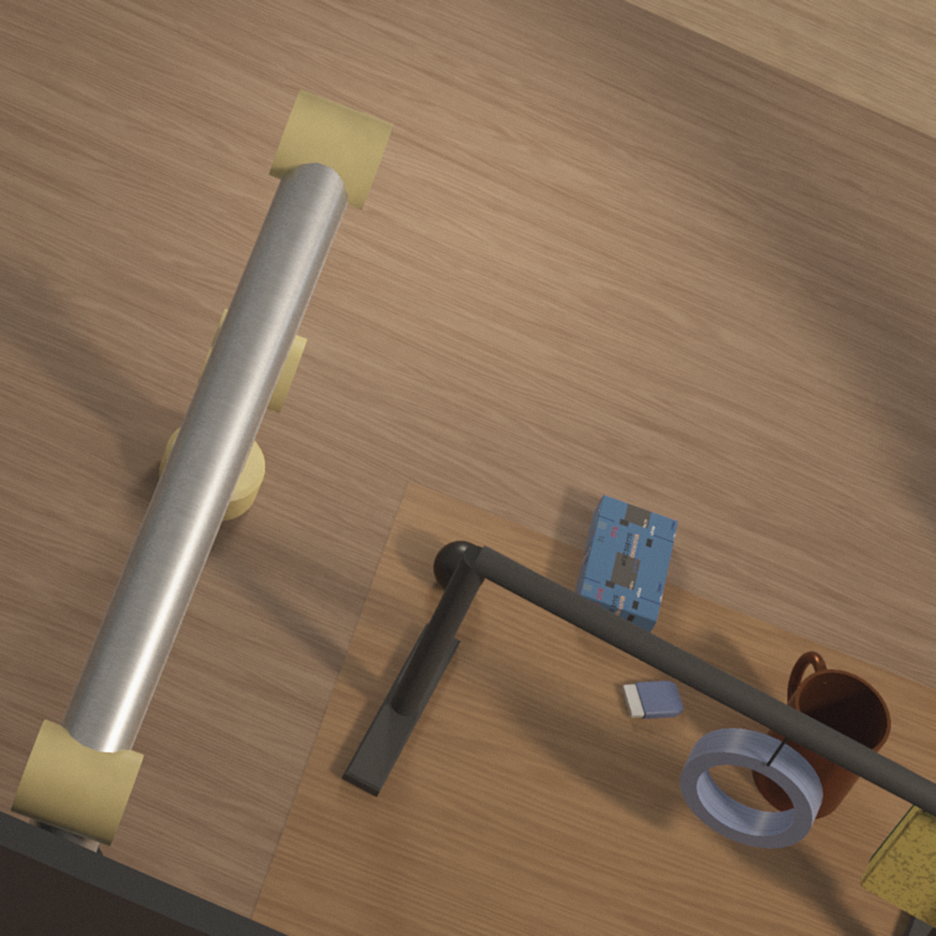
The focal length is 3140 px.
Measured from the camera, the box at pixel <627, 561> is eight feet away.
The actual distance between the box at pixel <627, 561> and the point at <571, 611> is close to one foot.
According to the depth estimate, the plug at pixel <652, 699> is eight feet from the camera.
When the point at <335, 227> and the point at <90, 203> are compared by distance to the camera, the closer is the point at <335, 227>.
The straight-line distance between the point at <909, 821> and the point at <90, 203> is three feet.
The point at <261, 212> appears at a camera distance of nine feet.
